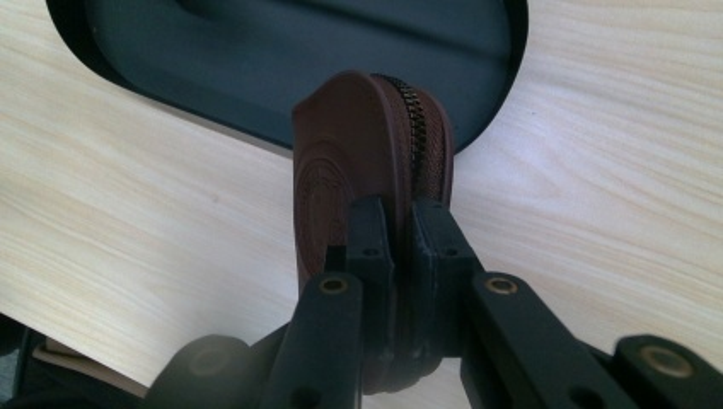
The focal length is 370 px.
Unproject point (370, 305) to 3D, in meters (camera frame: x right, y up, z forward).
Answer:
(0.002, -0.021, 0.078)

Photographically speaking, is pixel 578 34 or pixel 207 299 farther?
pixel 207 299

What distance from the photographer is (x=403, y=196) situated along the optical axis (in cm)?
10.0

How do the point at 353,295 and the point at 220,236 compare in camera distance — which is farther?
the point at 220,236

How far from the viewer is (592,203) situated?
221 millimetres

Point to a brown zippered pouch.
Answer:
(367, 161)

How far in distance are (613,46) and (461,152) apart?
0.342 feet

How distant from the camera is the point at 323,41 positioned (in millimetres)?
234

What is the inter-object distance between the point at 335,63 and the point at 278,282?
14.8cm

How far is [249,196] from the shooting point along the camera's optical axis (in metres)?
0.250

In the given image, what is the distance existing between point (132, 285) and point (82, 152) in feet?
0.336

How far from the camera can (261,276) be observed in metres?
0.253

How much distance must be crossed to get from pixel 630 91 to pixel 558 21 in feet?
0.191

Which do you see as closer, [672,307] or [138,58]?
[672,307]

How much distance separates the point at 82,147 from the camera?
0.265 m

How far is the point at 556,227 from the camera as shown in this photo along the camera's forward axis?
22.5 cm

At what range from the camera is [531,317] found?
61mm

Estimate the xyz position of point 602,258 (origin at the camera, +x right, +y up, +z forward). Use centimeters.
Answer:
(14.7, -3.3, 22.3)
